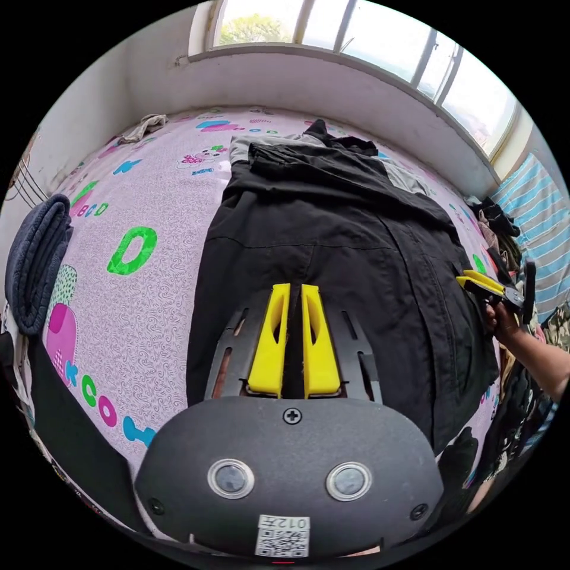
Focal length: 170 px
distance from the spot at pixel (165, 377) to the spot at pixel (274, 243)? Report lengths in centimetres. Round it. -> 19 cm
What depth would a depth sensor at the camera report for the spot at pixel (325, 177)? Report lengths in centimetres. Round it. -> 24 cm
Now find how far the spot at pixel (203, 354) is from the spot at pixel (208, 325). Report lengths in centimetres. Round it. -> 3 cm
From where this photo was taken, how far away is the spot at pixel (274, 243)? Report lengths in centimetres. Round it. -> 19 cm
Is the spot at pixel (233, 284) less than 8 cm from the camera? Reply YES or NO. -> NO
